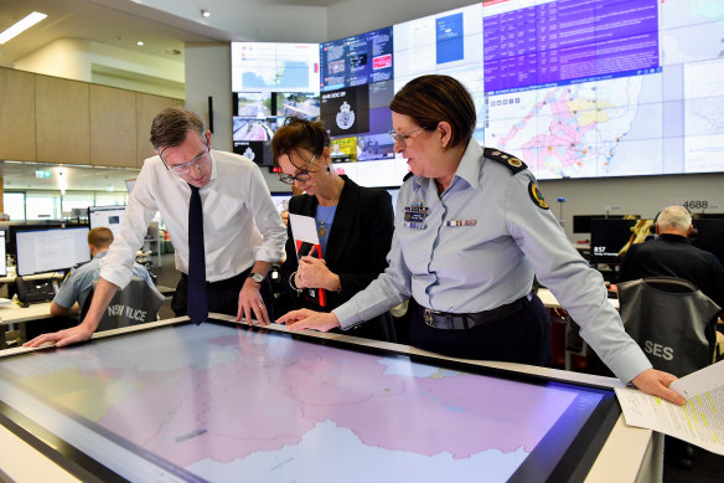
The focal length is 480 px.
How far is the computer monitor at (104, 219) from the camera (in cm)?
428.5
